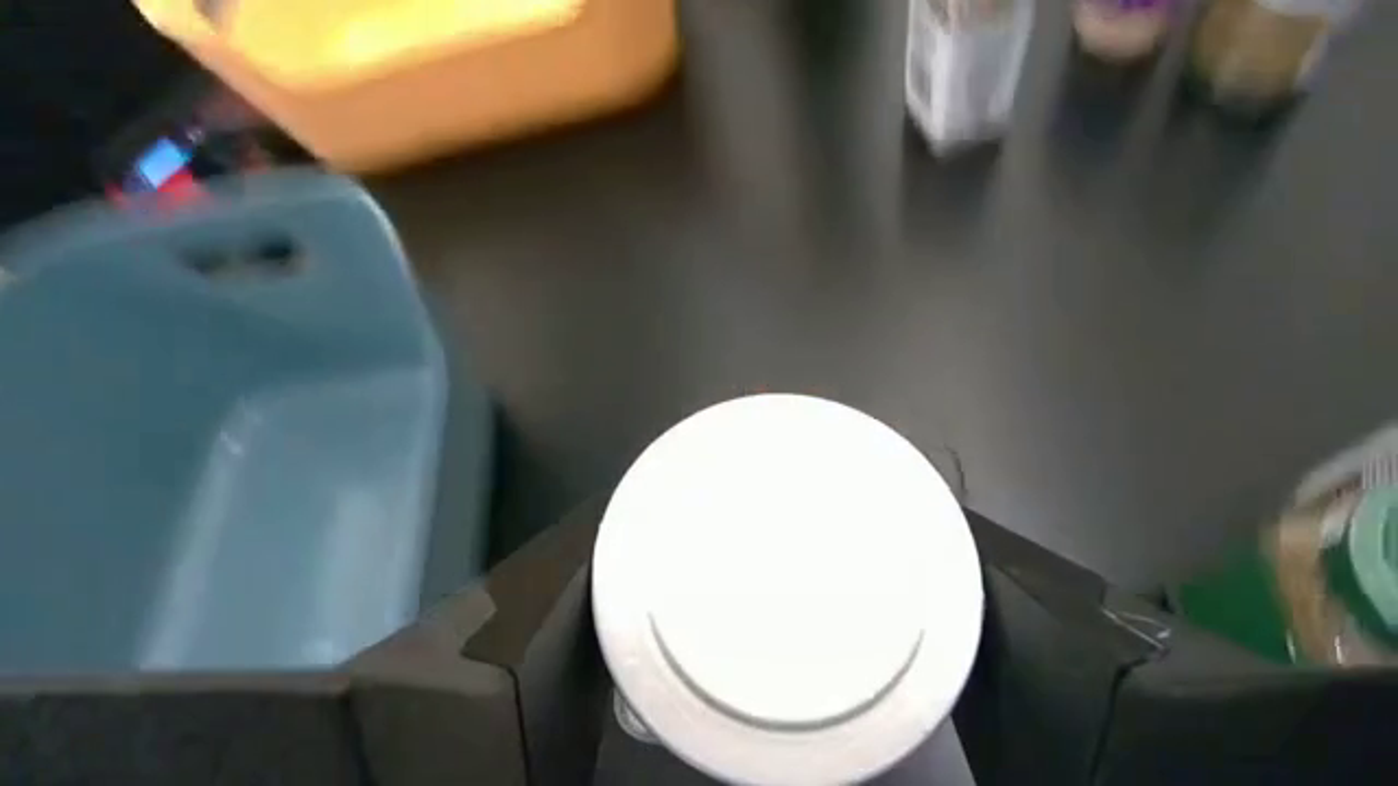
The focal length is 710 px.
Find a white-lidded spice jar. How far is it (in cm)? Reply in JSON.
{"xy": [789, 579], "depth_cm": 7.6}
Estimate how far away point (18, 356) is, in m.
0.272
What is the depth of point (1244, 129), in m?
0.345
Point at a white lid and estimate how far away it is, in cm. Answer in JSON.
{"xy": [623, 601], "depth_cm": 7.9}
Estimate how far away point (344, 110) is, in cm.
39.5
